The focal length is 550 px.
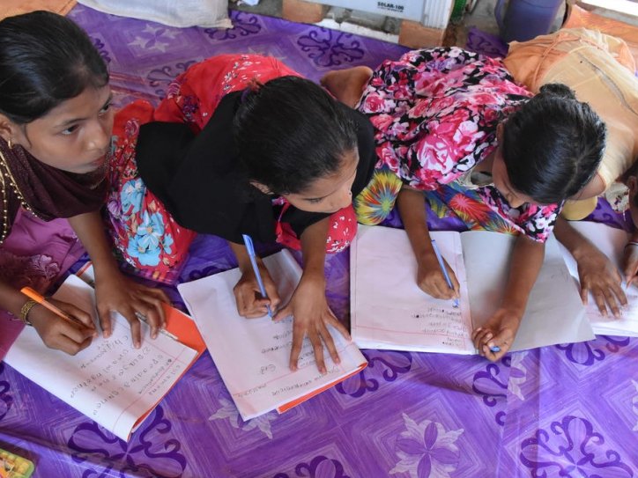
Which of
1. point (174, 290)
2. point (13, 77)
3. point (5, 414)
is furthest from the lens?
point (174, 290)

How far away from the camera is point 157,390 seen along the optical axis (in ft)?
3.35

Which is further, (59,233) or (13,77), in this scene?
(59,233)

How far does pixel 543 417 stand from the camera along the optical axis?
3.46 feet

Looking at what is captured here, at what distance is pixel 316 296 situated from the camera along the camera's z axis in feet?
3.50

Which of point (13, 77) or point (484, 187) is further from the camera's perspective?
point (484, 187)

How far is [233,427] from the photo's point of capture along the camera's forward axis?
101cm

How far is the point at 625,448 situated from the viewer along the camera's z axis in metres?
1.03

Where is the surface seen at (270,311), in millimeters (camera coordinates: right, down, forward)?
(-94, 143, 1099)

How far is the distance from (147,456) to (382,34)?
1452mm

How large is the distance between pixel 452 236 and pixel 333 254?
285mm

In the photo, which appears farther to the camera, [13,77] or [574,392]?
[574,392]

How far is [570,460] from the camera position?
1006 millimetres

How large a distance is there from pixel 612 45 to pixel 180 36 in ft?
4.28

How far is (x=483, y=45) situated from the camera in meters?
1.86

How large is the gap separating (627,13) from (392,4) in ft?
3.26

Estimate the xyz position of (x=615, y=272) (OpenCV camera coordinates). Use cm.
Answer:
(67, 8, 122)

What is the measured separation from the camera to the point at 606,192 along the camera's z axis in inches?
52.4

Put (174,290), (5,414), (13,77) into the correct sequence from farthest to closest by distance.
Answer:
(174,290) → (5,414) → (13,77)

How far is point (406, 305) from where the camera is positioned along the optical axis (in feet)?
3.77

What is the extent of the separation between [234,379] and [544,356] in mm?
631

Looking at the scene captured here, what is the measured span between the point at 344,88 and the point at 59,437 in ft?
3.50

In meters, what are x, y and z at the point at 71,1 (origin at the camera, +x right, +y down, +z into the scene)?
(-0.79, -0.77, 1.82)
